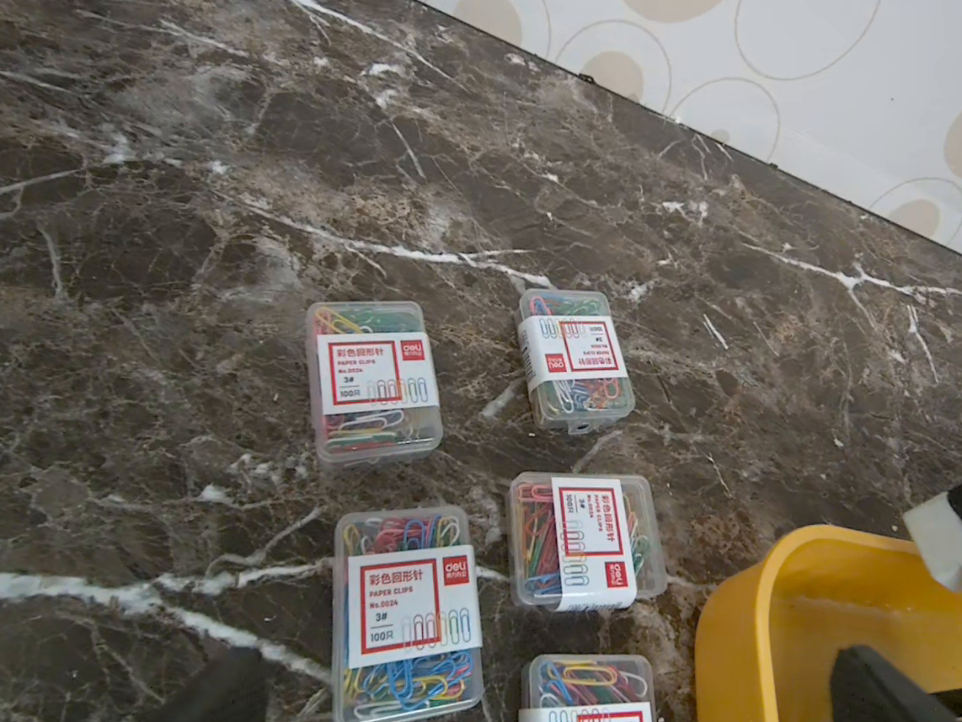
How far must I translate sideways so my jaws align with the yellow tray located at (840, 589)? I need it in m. Right 0.154 meters
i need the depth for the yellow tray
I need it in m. Roughly 0.294 meters
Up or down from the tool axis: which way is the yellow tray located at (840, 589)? Down
